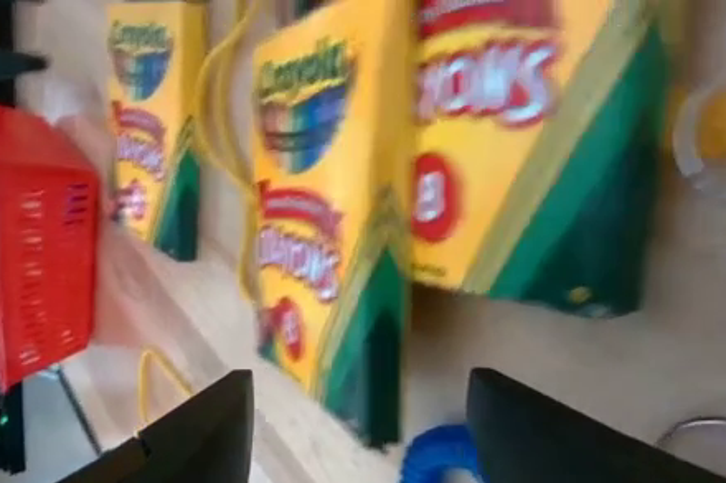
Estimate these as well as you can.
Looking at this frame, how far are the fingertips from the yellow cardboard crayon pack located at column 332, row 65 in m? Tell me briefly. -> Something like 0.07 meters.
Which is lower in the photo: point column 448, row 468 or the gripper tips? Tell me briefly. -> In the photo, point column 448, row 468 appears lower than the gripper tips.
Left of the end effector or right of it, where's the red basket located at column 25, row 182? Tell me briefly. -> Left, I think.
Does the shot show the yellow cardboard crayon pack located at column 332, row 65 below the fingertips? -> No.
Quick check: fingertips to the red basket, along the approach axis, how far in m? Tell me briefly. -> Roughly 0.17 meters.
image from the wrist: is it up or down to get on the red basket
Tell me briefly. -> Go up to aim at the red basket.
